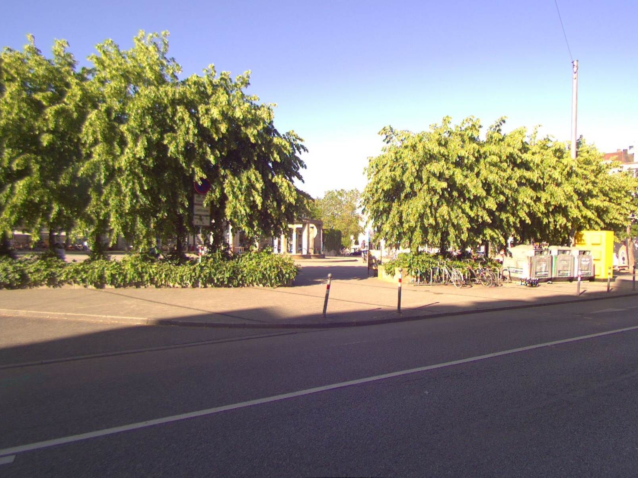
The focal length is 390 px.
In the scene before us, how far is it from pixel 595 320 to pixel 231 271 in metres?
10.8

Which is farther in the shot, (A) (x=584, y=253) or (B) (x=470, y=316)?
(A) (x=584, y=253)

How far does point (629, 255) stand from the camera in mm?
29502

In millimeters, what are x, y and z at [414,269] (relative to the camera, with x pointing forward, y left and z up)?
(15697, -3888, -1190)

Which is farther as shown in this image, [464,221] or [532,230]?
[532,230]

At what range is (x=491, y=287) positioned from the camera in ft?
46.0

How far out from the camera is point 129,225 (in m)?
13.3

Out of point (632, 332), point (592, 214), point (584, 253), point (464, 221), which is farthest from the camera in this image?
point (592, 214)

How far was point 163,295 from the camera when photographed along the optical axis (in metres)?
11.2

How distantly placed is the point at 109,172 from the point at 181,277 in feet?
15.0

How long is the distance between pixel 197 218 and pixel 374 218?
7335 millimetres

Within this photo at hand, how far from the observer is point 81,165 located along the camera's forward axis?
456 inches

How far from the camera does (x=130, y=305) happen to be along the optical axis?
958cm

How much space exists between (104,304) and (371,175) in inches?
415

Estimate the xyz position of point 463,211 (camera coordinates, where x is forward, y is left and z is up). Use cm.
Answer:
(1643, -622, 112)

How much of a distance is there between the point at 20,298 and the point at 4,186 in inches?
153

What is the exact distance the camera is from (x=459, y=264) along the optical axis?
53.5 ft

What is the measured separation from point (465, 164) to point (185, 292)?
1202cm

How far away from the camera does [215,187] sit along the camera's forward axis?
529 inches

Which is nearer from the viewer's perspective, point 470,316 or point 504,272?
point 470,316

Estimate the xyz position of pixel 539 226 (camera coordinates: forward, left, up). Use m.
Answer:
(18.95, -11.04, 0.63)

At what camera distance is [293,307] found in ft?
31.7

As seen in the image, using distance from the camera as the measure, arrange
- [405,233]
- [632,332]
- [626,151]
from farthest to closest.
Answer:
[626,151] → [405,233] → [632,332]
